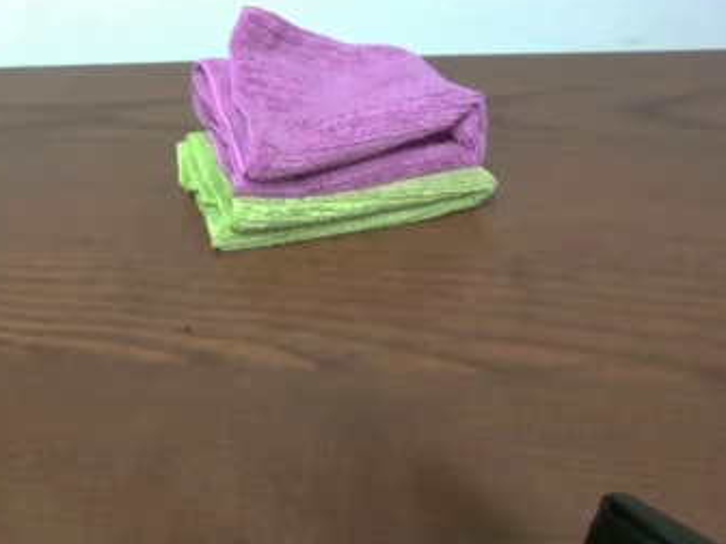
Can you measure pixel column 102, row 355 to pixel column 428, row 74? Answer in cm. Leave out the unit.
Answer: 23.3
If you stretched a string from pixel column 5, row 434 straight to pixel column 456, row 279, how long would it be? Answer in cm. Leave out the unit.
Answer: 22.6
More than 30 cm between the camera and pixel column 405, row 188?
Answer: yes
